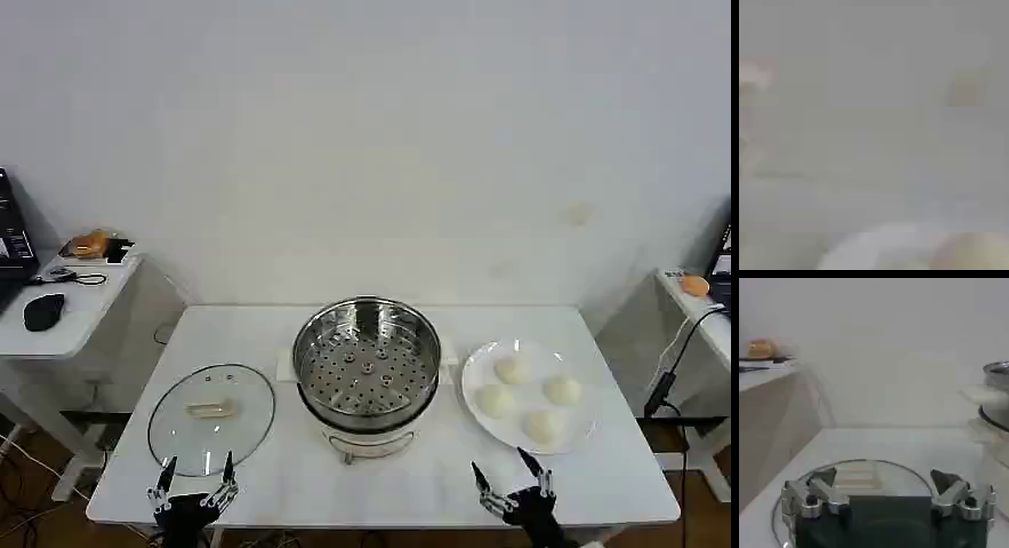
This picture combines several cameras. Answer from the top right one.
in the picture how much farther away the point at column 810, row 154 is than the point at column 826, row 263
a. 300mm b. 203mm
a
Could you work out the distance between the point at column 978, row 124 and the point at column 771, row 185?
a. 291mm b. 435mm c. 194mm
a
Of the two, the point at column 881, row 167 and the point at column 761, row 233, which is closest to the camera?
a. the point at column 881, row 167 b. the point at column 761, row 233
b
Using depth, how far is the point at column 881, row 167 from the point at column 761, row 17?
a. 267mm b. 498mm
a
